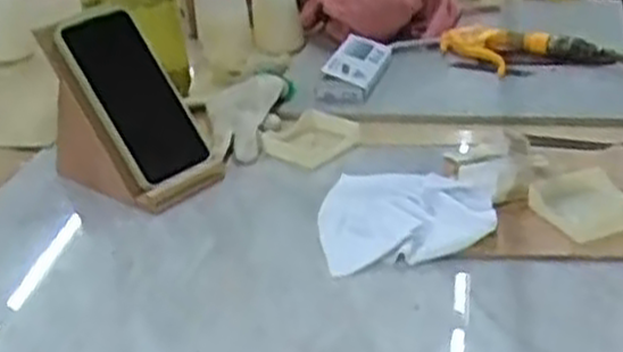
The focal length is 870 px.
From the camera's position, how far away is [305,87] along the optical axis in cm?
97.3

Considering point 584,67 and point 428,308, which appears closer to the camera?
point 428,308

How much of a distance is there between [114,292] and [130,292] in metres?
0.013

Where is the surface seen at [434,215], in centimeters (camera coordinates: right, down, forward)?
(10.0, 3.2, 70.1)

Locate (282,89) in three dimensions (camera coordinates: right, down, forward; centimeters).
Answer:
(-3.1, -9.4, 94.9)

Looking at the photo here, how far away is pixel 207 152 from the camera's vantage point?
845 mm

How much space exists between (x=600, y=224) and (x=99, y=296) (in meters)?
0.398

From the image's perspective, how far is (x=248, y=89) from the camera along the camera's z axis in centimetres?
92.5

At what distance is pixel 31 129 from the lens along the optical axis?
125.7 cm

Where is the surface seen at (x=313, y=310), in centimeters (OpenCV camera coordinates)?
(0.1, 9.6, 62.3)

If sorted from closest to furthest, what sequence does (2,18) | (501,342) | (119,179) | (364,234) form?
(501,342) < (364,234) < (119,179) < (2,18)

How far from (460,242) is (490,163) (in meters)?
0.104

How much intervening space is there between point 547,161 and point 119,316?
14.43 inches

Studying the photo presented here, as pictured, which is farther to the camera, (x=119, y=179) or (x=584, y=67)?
(x=584, y=67)

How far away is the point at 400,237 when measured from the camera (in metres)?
0.683

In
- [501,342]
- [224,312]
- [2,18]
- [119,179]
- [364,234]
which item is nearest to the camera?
[501,342]

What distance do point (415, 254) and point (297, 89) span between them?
368 millimetres

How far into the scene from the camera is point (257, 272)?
0.671m

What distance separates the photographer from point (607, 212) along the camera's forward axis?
0.692m

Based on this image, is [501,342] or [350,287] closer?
[501,342]

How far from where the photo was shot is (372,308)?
616 mm

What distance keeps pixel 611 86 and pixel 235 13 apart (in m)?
0.476

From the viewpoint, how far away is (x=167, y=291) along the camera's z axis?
2.223 ft
